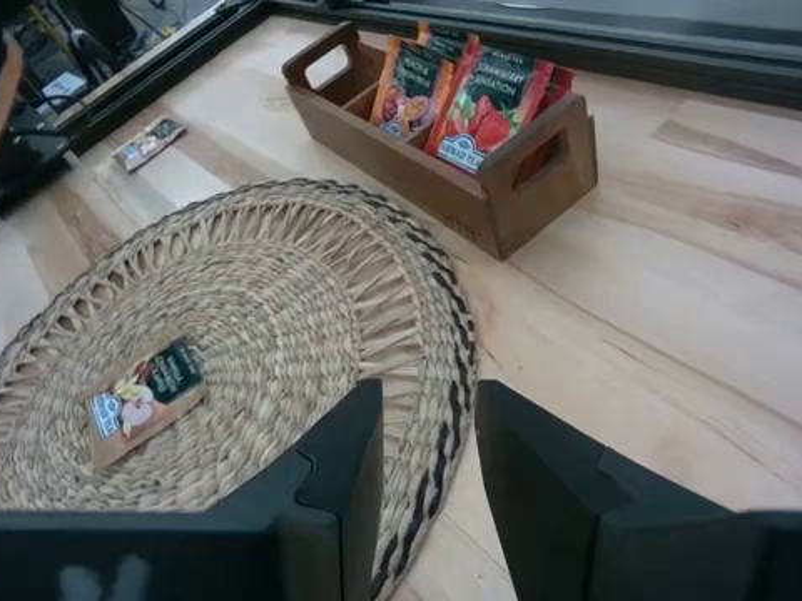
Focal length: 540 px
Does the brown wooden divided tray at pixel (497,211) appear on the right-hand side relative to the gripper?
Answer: Yes
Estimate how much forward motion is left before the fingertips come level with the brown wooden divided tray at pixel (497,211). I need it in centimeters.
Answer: 18.4
